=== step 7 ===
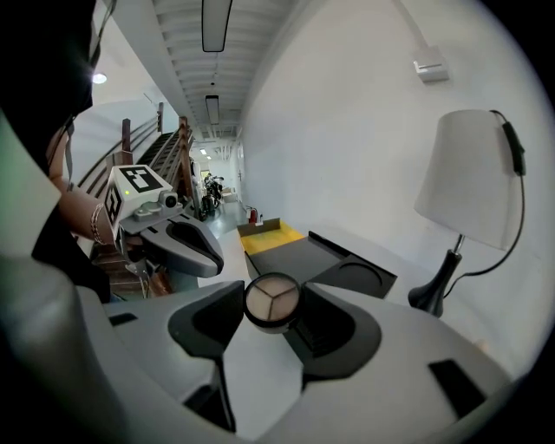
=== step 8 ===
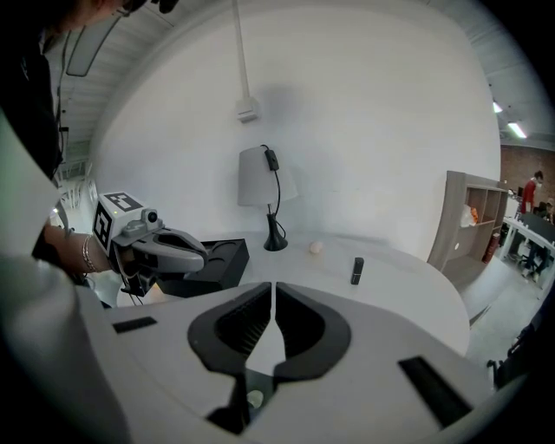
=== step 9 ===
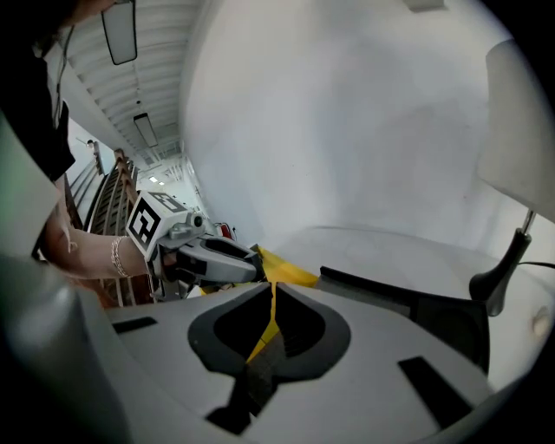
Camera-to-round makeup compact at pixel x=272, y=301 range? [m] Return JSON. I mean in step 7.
{"value_m": 0.092}
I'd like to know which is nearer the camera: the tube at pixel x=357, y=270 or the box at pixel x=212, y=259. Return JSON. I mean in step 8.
{"value": "tube"}
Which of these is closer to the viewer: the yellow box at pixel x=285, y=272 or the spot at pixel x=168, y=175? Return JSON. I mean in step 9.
{"value": "yellow box at pixel x=285, y=272"}
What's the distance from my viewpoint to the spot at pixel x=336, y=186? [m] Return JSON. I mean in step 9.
{"value_m": 0.377}
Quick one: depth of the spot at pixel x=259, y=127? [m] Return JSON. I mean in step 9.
{"value_m": 0.504}
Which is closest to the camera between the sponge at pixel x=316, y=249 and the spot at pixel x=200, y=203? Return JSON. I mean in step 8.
{"value": "sponge at pixel x=316, y=249"}
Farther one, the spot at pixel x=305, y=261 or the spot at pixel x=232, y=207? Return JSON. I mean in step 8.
{"value": "spot at pixel x=232, y=207"}
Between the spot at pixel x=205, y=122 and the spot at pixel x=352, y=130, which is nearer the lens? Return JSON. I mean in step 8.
{"value": "spot at pixel x=352, y=130"}
